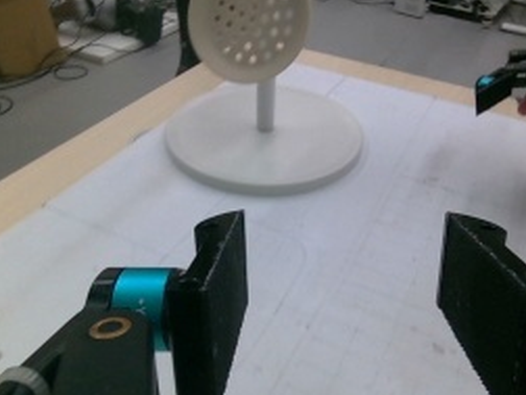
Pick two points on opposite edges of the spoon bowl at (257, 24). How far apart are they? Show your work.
True size ≈ 9.6 cm
Edge pixels: (190, 29), (307, 29)
Size in pixels = 307 − 190 = 117 px
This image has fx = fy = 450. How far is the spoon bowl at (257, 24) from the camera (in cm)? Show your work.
Distance from the camera = focal length × true size / size in pixels = 450 × 9.6 / 117 = 36.9 cm
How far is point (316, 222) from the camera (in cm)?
39.3
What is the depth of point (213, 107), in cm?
51.6
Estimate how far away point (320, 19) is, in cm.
291.6
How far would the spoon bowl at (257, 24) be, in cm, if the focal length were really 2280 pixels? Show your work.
Distance from the camera = focal length × true size / size in pixels = 2280 × 9.6 / 117 = 187.1 cm
